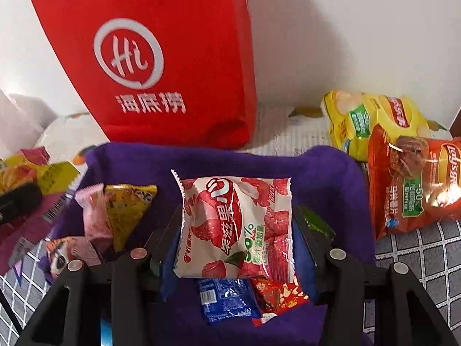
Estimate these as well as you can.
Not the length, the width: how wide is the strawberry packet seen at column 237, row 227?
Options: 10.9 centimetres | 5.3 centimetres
5.3 centimetres

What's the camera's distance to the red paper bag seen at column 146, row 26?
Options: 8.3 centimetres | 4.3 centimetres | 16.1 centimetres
16.1 centimetres

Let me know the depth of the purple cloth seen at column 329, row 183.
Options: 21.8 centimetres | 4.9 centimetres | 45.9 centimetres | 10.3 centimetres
21.8 centimetres

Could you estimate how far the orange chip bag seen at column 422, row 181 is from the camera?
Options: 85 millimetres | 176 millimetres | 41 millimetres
176 millimetres

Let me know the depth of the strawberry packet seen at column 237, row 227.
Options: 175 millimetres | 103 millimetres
103 millimetres

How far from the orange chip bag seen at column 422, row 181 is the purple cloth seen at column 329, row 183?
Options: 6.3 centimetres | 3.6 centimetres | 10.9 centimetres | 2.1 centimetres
10.9 centimetres

